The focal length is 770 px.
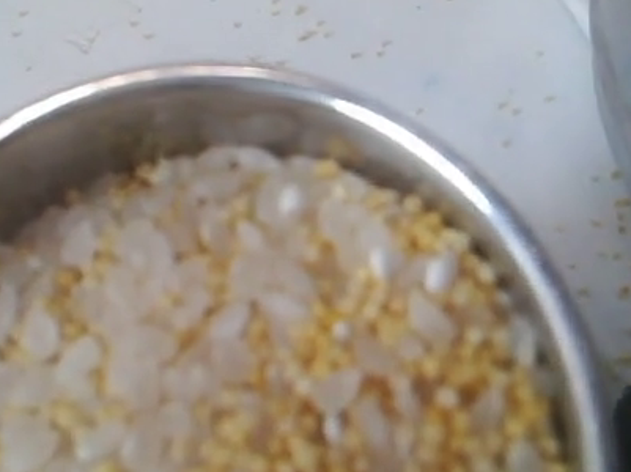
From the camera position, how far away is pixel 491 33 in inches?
7.38

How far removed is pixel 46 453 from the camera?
10.7 cm

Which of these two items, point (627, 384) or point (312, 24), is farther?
point (312, 24)

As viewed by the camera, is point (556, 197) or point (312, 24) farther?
point (312, 24)

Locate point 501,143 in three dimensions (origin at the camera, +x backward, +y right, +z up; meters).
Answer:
(-0.170, 0.041, 0.020)

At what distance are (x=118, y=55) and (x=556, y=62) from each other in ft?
0.347

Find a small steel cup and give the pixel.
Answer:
(290, 107)

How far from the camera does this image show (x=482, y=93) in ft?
0.583

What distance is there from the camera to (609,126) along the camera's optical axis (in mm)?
150

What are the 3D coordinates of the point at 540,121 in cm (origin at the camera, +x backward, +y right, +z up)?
(-17.2, 5.0, 2.5)

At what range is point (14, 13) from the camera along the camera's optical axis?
20.5 centimetres

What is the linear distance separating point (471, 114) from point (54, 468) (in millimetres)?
115

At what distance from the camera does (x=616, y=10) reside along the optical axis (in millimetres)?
139

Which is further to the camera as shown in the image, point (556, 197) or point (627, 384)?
point (556, 197)

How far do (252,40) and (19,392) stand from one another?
112 mm

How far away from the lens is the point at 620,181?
16.1 centimetres

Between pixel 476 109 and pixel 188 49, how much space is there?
72mm

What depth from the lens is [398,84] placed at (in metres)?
0.182

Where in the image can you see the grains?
(225, 414)
